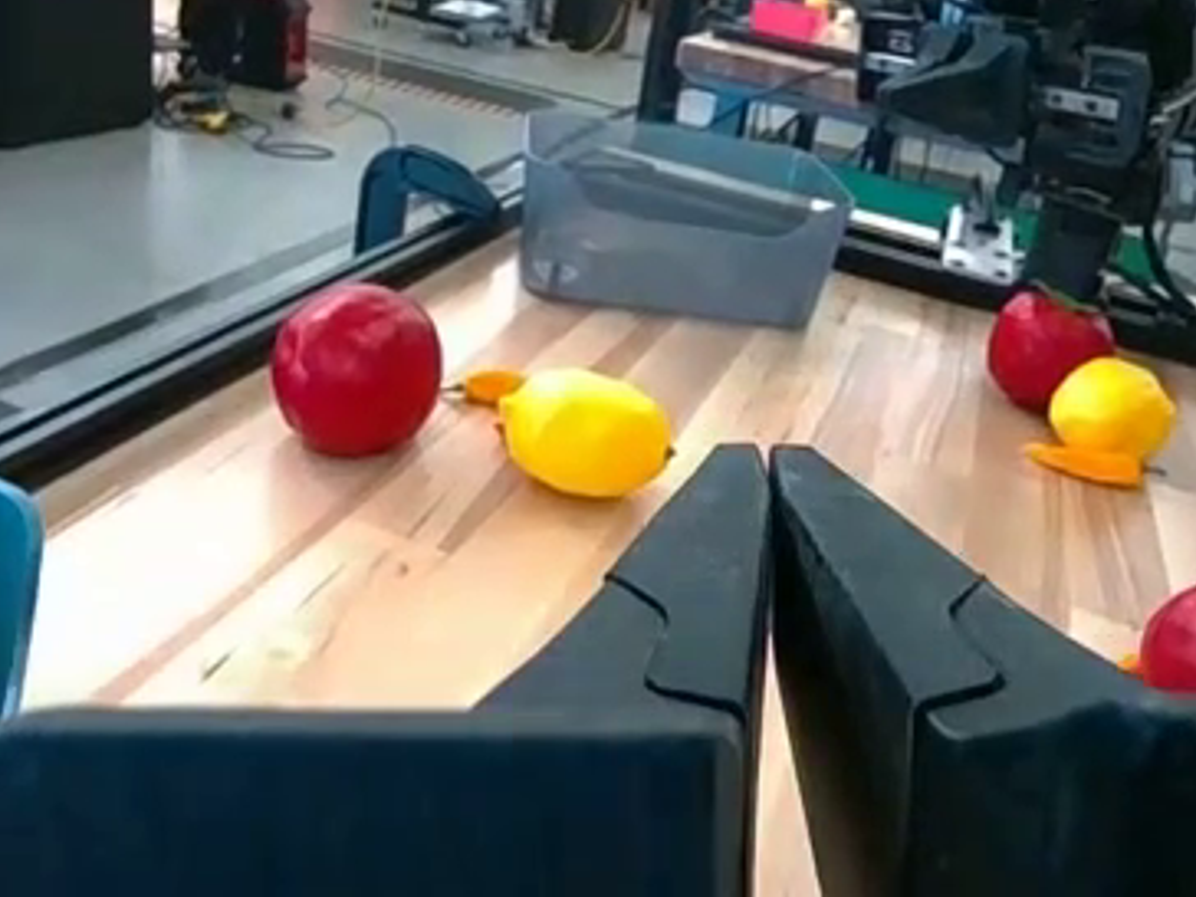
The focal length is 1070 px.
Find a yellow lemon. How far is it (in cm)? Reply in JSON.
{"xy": [586, 425], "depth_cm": 41.2}
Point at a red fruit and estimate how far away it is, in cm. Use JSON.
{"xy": [359, 353], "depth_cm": 41.4}
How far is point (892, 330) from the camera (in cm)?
67.8
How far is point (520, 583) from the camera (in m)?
0.375
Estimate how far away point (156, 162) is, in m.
3.376
